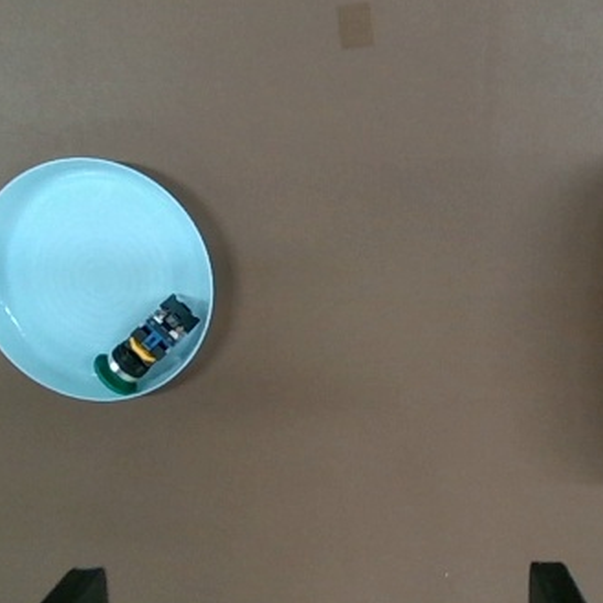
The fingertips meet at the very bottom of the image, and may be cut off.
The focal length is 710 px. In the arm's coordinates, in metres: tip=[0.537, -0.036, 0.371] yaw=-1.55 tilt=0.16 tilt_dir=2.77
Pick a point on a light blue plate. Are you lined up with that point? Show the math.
Light blue plate: pixel (83, 244)
Where the gripper would land: (386, 270)
Offset right in the picture ≈ -0.231 m
Offset up in the picture ≈ 0.023 m
Picture right, in the arm's axes = (cos(yaw), sin(yaw)) = (cos(-1.55), sin(-1.55)) = (0.021, -1.000)
Picture up, in the arm's axes = (-sin(yaw), cos(yaw)) = (1.000, 0.021)
Move = offset right × picture right + offset up × picture up = -0.231 × (0.021, -1.000) + 0.023 × (1.000, 0.021) = (0.018, 0.231) m
Goal = tip + move = (0.537, -0.036) + (0.018, 0.231) = (0.555, 0.195) m
Length of the move = √(0.018² + 0.231²) = 0.232 m
Lined up (within 0.02 m)? 0.232 ≥ 0.02, so no
